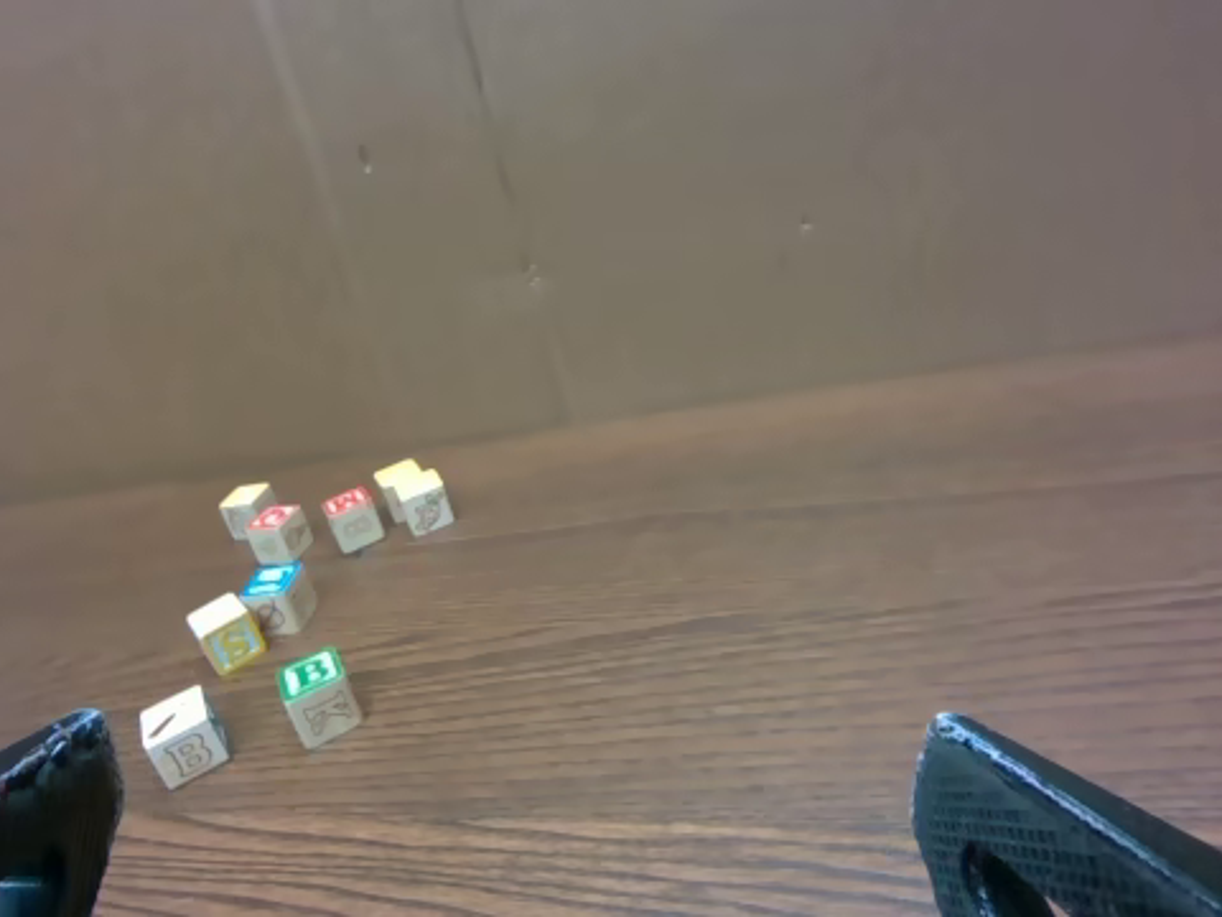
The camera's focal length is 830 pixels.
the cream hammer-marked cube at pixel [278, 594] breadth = 4 cm
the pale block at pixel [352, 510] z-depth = 55 cm
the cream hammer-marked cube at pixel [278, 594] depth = 47 cm
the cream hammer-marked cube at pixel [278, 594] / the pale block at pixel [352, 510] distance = 9 cm
